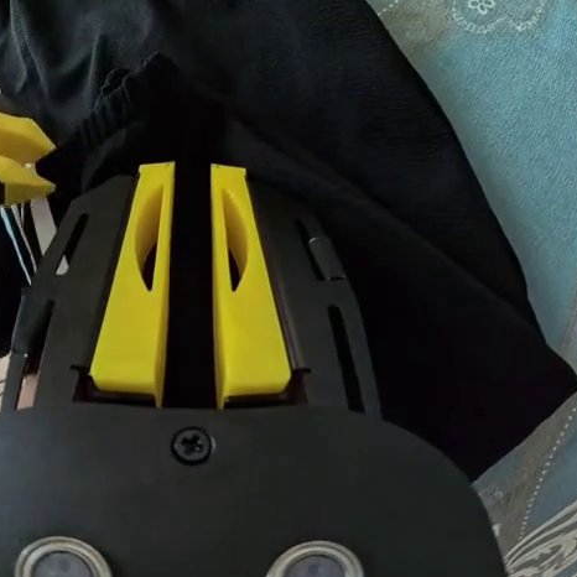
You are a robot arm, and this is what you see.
Check: the point at x=346, y=60 nearer than 8 centimeters to camera? True or false?
false
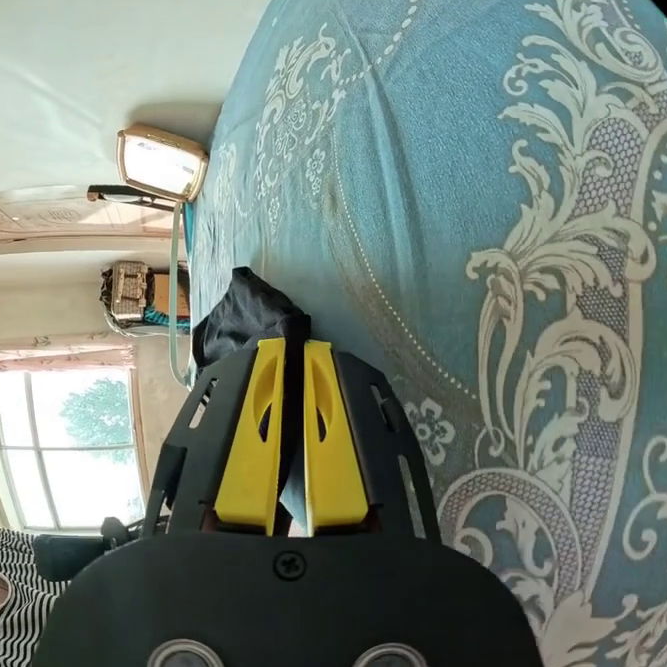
Check: the point at x=239, y=244 nearer than 90 centimeters to camera? True or false?
true
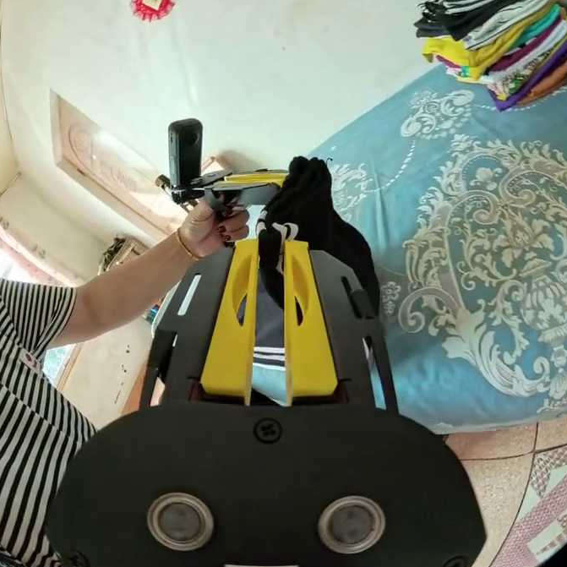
Check: the point at x=378, y=118 nearer than 200 centimeters to camera? True or false?
true
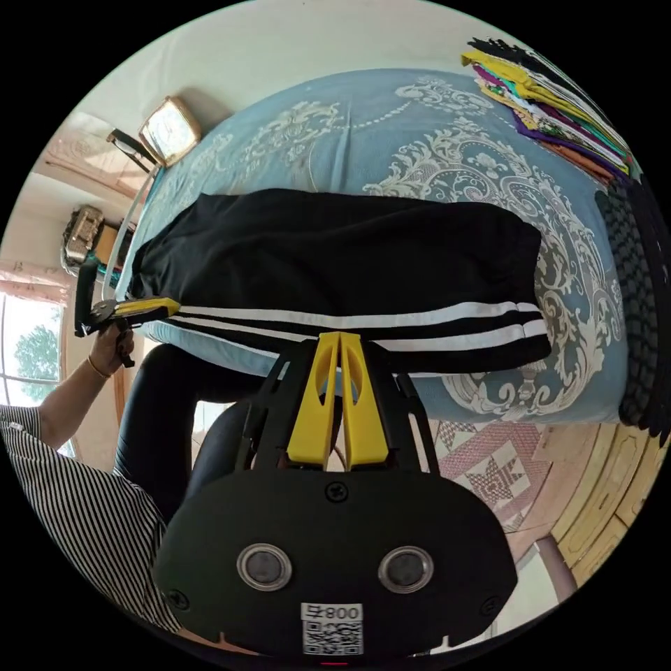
Check: the point at x=258, y=192 nearer than 40 centimeters to camera? True or false?
true
